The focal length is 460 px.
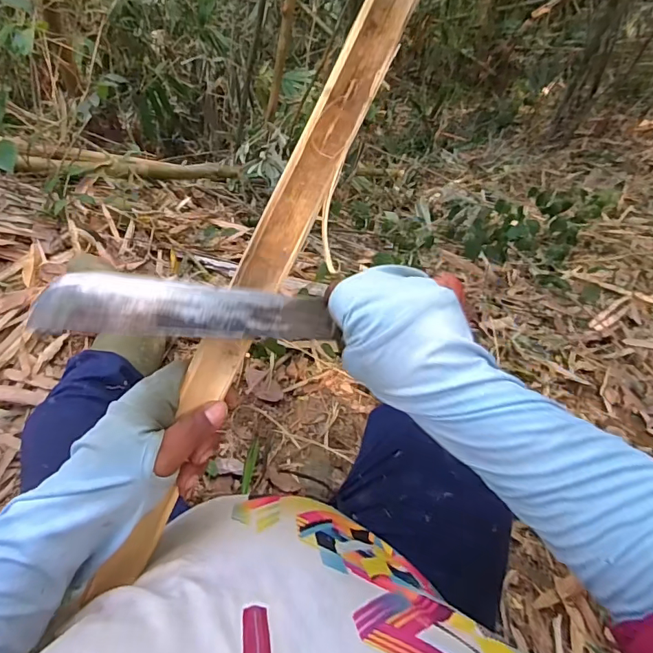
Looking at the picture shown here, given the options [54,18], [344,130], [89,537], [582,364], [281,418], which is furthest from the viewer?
[54,18]

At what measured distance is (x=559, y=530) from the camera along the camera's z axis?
13.85 inches

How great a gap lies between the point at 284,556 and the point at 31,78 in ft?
7.87

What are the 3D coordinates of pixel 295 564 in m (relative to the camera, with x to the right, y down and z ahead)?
(-0.025, 0.158, 0.338)

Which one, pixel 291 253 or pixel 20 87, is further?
pixel 20 87

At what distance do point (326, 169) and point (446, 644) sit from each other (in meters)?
0.30

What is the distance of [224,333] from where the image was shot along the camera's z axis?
0.33m

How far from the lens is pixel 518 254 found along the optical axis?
2.10 m

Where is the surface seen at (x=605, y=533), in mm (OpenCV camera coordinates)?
(171, 125, 337)

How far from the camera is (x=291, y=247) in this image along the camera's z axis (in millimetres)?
357

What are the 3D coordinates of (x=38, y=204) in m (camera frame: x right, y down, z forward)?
(-0.787, -0.333, 1.126)

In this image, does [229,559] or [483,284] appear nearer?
[229,559]

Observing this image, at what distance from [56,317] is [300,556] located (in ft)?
0.78

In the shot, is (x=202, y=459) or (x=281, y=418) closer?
(x=202, y=459)

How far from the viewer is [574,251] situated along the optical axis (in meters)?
2.46

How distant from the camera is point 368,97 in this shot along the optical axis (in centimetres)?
34.7

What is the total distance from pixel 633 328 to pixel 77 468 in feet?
6.46

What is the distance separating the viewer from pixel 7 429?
0.80m

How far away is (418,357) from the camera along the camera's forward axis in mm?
350

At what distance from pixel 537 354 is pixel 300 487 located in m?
1.03

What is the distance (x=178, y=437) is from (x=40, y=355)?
75.1cm

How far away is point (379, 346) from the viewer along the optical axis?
1.154 feet

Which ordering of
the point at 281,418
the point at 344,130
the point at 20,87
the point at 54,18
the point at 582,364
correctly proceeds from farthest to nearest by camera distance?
the point at 54,18
the point at 20,87
the point at 582,364
the point at 281,418
the point at 344,130
